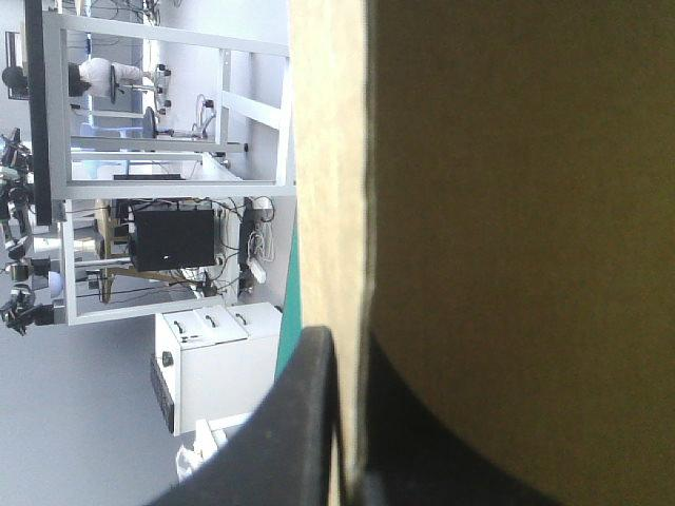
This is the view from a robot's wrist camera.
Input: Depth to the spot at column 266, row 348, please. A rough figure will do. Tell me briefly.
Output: Depth: 9 ft.
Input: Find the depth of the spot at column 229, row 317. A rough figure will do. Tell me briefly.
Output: I'd say 9 ft.
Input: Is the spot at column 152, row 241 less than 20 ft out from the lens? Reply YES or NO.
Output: YES
